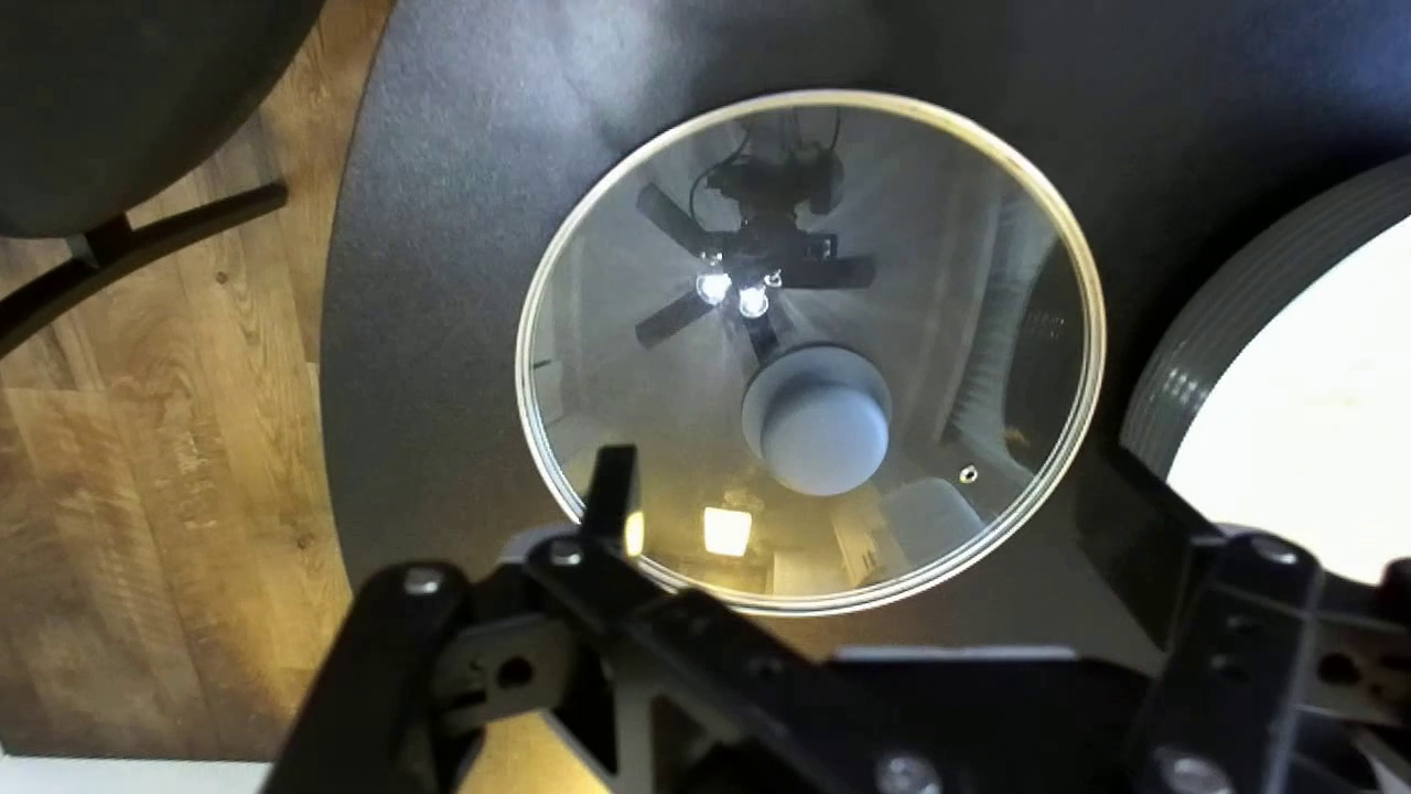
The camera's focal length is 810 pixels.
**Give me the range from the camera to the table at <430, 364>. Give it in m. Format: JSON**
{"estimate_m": 0.369}

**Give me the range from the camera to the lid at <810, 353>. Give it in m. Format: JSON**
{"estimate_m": 0.343}

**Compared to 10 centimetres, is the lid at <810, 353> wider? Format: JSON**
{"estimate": true}

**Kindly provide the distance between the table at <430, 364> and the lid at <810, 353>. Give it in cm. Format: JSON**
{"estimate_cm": 17.2}

